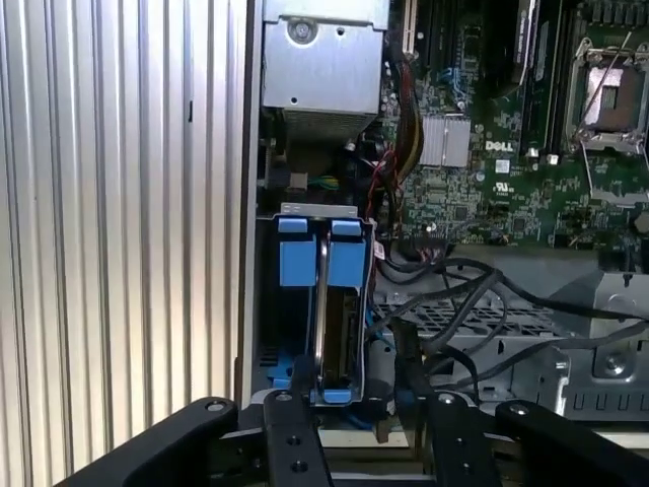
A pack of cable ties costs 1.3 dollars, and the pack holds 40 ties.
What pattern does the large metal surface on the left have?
It has straight parallel ridges running from top to bottom.
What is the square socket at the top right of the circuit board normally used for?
Holding a computer's processor
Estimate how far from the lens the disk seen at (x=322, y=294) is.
Close to 24.4 centimeters.
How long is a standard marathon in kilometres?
About 42.2 kilometres
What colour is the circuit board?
The circuit board is green.
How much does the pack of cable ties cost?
1.3 dollars
